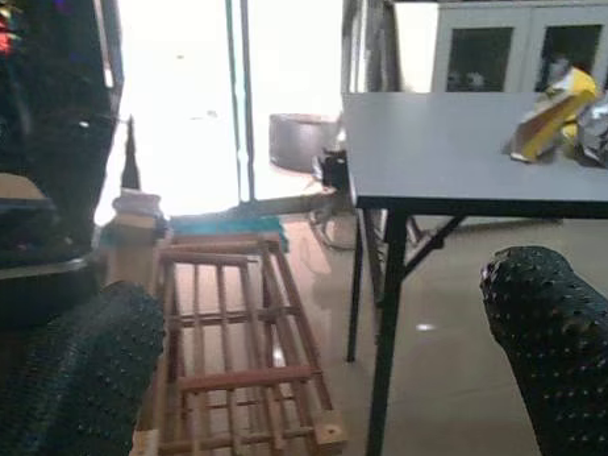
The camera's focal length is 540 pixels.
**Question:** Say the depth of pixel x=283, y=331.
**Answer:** Approx. 810 mm

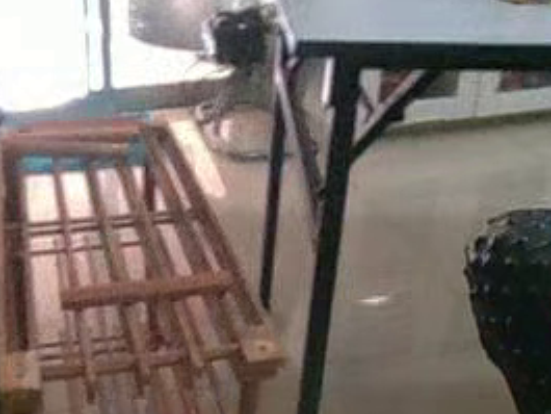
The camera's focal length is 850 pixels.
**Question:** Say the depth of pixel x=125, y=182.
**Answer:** Approx. 1031 mm

